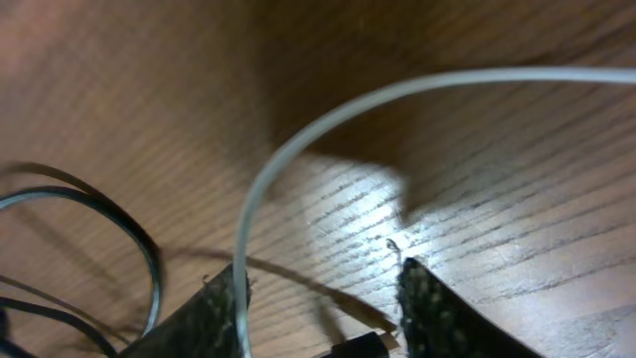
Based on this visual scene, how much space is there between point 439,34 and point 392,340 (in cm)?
11.7

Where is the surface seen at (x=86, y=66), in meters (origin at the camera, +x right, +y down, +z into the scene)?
(-0.081, -0.040, 0.114)

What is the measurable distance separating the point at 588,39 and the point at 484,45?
24mm

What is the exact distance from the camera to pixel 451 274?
4.58 inches

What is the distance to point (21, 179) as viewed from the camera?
0.471 ft

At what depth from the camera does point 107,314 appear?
0.561 feet

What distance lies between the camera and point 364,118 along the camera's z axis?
0.331ft

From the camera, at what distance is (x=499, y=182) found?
0.100 m

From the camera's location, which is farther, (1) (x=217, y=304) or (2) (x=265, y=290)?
(2) (x=265, y=290)

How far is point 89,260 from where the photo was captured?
15.6cm

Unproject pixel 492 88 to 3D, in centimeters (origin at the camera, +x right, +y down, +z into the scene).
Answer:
(5.0, -2.5, 9.0)

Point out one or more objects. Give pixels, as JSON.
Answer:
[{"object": "white cable", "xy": [417, 88]}]

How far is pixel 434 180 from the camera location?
10.4 centimetres

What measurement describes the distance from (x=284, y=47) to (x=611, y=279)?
12.9 centimetres

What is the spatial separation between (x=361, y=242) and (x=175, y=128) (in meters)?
0.079

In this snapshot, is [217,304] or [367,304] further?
[367,304]

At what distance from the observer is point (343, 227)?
11.8 cm

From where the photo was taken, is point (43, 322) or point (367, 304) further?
point (43, 322)
